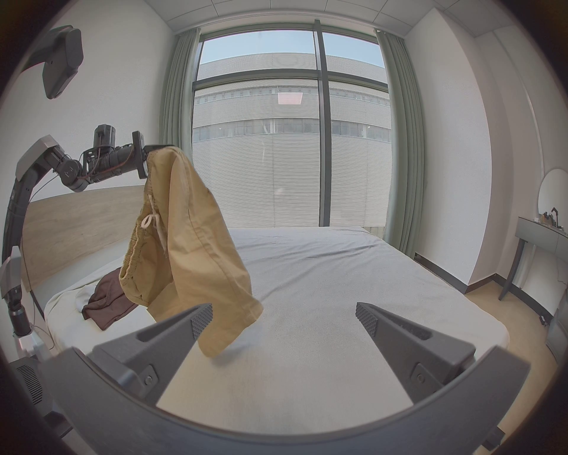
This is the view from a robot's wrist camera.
**Estimate depth: the point at [276, 226]. [centimetres] Reply in plain English.**
It's roughly 163 centimeters from the lens.

**For this image, determine the depth of the point at [212, 131]. [centimetres] Reply in plain English.**
Close to 137 centimeters.

**Is the point at [244, 191] less than 300 centimeters out from the lens?**
Yep.

**What depth does the camera see the point at [325, 351] at? [centimetres] Reply in plain English.**
Close to 31 centimeters.

**Which one is deeper in the image, the point at [316, 290] or the point at [275, 207]? Reply in plain English.**
Probably the point at [275, 207].

**I'd like the distance from the camera to the point at [401, 239]. [centimetres] Reply in plain English.**
Somewhere near 141 centimeters.

